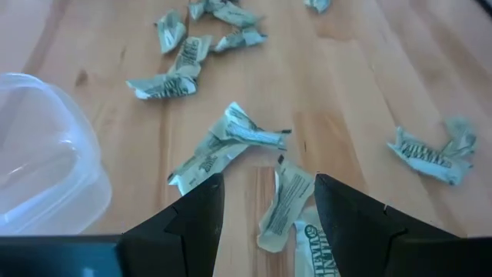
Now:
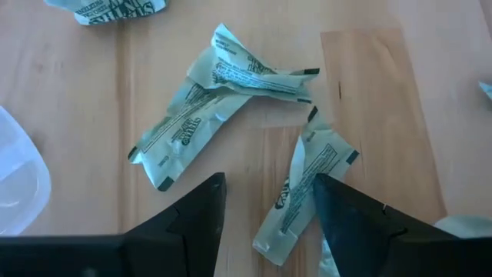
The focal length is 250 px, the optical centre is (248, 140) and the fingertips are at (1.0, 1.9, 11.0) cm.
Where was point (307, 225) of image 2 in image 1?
[288, 229]
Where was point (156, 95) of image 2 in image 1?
[186, 143]
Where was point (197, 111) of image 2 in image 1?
[215, 152]
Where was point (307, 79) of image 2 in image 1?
[283, 136]
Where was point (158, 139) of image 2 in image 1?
[189, 168]
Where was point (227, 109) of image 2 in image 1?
[234, 152]
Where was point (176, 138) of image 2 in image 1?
[201, 167]
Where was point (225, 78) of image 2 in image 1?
[233, 133]
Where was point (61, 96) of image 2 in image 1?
[121, 140]
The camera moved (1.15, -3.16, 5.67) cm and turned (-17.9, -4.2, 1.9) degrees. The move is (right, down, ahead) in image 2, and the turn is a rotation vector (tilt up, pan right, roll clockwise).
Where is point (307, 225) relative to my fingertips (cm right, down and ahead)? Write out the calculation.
Match in image 1: (288, 229)
Lens distortion: small
Without the rotation = (288, 229) rotated by (17.9, 4.2, -1.9) degrees = (306, 146)
Disparity in y = 146 - 225 = -79 px
Pixels from centre = 146 - 140 = 6 px
Depth = (focal length * move down - pixels from centre * move ahead) / disparity = (250 * (-3.16) - 6 * 5.67) / (-79) = (-790 - 34.02) / (-79) = -824.02 / (-79) = 10.4 cm
Right of the camera = (x - centre x) * depth / focal length = (307 - 248) * 10.4 / 250 = 2.5 cm
Down from the camera = (y - centre y) * depth / focal length = (225 - 140) * 10.4 / 250 = 3.5 cm
From the fingertips = (right, down, depth) - fingertips = (2.5, 3.5, 10.4) - (1.0, 1.9, 11.0) = (1.5, 1.6, -0.6) cm
Between the fingers? maybe
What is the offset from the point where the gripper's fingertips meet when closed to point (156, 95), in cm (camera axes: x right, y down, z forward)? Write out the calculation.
Match in image 1: (186, 143)
Lens distortion: small
Without the rotation = (186, 143) rotated by (17.9, 4.2, -1.9) degrees = (202, 65)
Disparity in x = 202 - 156 = 46 px
Pixels from centre = 202 - 248 = -46 px
Depth = (focal length * move right - pixels from centre * move ahead) / disparity = (250 * 1.15 - (-46) * 5.67) / 46 = (287.5 - (-260.82)) / 46 = 548.32 / 46 = 11.9 cm
Right of the camera = (x - centre x) * depth / focal length = (156 - 248) * 11.9 / 250 = -4.4 cm
Down from the camera = (y - centre y) * depth / focal length = (95 - 140) * 11.9 / 250 = -2.1 cm
From the fingertips = (right, down, depth) - fingertips = (-4.4, -2.1, 11.9) - (1.0, 1.9, 11.0) = (-5.4, -4.0, 0.9) cm
Between the fingers? no
